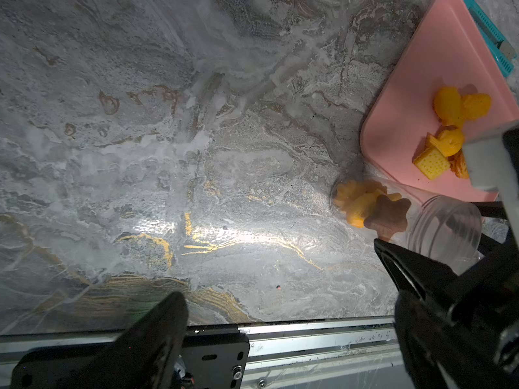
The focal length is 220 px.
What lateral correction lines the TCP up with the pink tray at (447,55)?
20.8 cm to the right
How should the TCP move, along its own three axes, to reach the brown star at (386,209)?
9.0 cm to the right, then 2.6 cm down, then 11.3 cm forward
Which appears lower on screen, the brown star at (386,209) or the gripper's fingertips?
the gripper's fingertips
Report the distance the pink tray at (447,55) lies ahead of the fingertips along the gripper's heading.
26.9 cm
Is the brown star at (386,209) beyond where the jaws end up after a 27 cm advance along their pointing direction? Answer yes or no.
no
